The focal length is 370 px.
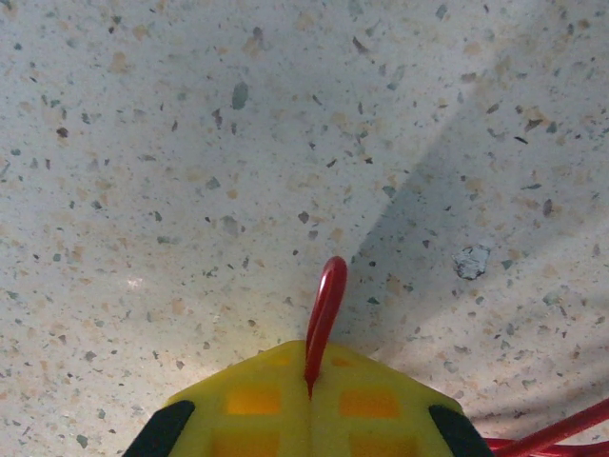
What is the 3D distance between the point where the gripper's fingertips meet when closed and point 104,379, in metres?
0.056

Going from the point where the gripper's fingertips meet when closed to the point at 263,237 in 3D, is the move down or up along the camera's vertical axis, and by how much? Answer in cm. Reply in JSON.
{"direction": "up", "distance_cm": 3.2}

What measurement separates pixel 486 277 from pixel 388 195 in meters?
0.031

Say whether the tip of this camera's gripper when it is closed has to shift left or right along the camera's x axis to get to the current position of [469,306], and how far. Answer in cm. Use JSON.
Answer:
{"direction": "right", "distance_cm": 3.8}

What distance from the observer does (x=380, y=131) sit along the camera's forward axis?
0.079 meters

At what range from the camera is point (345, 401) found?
0.216ft

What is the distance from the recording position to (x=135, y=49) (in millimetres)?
77

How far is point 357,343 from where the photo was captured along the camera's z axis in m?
0.092

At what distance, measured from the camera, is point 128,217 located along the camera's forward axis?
0.087 m

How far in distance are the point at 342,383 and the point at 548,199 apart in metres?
0.060

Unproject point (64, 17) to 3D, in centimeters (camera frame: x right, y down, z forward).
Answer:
(-5.0, -4.4, 7.6)

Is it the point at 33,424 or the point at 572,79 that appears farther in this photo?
the point at 33,424

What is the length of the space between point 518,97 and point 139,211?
3.41 inches

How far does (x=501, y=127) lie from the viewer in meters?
0.077

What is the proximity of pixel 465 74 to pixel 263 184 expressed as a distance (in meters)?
0.048

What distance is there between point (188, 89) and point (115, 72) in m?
0.016

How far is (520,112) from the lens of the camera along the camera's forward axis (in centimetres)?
7.6

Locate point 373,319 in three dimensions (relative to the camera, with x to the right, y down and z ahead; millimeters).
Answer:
(17, 22, 90)

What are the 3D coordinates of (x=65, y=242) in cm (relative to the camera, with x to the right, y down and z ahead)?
(-5.8, 0.3, 9.0)

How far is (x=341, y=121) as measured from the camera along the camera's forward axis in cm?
7.9

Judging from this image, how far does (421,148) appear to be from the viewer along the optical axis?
0.261ft

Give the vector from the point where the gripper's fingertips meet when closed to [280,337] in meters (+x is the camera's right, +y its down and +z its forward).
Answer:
(-0.007, -0.007, 0.000)

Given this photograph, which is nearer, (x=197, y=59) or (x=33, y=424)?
(x=197, y=59)

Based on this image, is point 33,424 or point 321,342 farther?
point 33,424

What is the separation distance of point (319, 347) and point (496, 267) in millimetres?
45
